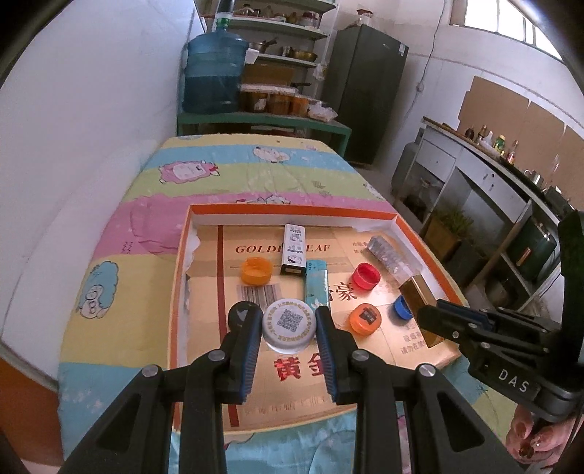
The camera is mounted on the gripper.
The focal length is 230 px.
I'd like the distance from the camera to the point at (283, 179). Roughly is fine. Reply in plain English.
Along the camera's viewing axis, the point at (283, 179) is 40 cm out.
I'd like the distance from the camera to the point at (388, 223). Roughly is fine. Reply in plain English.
Along the camera's viewing axis, the point at (388, 223) is 32 cm out.
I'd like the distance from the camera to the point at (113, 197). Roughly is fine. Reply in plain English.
Along the camera's viewing axis, the point at (113, 197) is 26 cm out.
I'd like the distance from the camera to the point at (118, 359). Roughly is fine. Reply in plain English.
Along the camera's viewing axis, the point at (118, 359) is 13 cm out.
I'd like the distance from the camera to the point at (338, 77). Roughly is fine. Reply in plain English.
Along the camera's viewing axis, the point at (338, 77) is 150 cm out.
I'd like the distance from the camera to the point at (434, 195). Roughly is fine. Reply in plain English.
Along the camera's viewing axis, the point at (434, 195) is 125 cm out.
